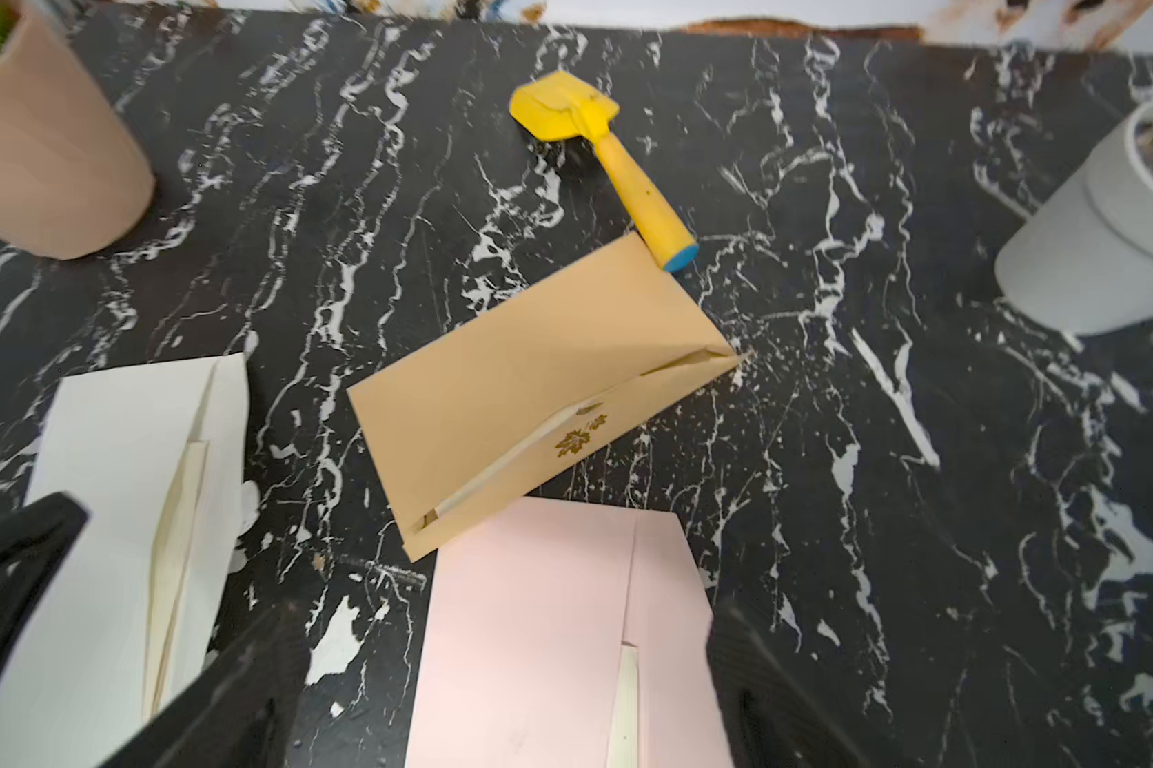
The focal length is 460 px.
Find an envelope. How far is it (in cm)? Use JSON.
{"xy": [553, 373], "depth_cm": 28.4}
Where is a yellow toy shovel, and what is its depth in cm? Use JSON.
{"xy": [558, 106], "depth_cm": 33.7}
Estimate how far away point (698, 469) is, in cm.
25.6
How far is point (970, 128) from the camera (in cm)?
33.8
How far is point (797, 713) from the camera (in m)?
0.07
